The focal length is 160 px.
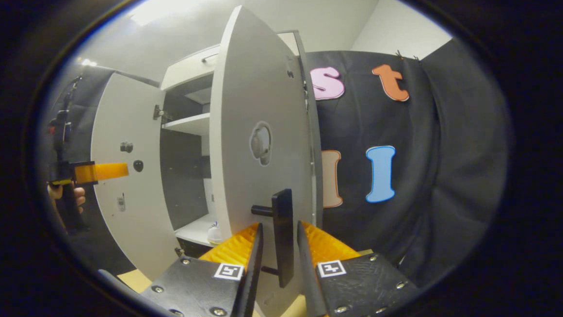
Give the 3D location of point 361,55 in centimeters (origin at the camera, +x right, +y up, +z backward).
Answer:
(48.1, 68.9, -63.6)

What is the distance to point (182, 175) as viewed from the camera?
55.0 cm

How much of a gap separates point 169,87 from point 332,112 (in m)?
0.714

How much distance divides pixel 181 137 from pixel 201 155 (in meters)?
0.166

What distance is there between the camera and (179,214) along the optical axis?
0.494m

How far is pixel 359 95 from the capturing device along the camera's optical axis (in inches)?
25.29

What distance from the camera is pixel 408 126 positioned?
1.852ft

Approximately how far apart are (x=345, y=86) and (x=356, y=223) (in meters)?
0.791

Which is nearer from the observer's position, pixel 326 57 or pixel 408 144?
pixel 408 144

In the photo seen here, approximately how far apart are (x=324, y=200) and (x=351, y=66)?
82.2 centimetres

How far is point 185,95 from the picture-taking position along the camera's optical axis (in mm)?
531

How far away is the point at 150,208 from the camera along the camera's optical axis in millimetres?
342

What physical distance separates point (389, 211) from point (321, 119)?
0.634m

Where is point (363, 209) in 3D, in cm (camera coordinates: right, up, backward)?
(40.8, -28.3, -65.3)

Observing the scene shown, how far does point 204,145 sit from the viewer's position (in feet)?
2.304

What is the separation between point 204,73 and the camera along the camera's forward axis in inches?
15.04

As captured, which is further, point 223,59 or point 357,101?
point 357,101

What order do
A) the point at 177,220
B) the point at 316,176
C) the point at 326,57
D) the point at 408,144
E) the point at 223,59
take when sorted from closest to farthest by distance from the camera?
the point at 223,59 → the point at 316,176 → the point at 177,220 → the point at 408,144 → the point at 326,57

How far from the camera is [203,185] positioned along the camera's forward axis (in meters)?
0.693

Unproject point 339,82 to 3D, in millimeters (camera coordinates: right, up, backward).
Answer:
(301, 444, -675)

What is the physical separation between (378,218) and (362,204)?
141 mm

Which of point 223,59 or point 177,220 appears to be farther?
point 177,220

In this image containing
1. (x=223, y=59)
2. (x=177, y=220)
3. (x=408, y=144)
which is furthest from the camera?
(x=408, y=144)
